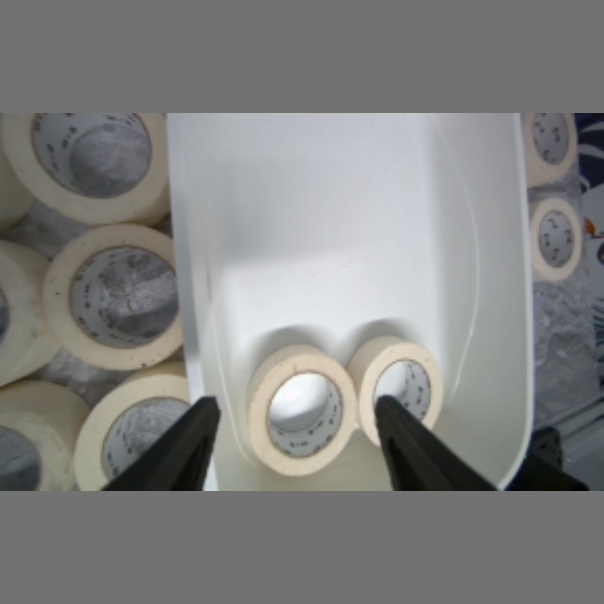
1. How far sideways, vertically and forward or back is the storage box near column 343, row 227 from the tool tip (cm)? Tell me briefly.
5.7 cm right, 3.5 cm up and 20.3 cm forward, gripper frame.
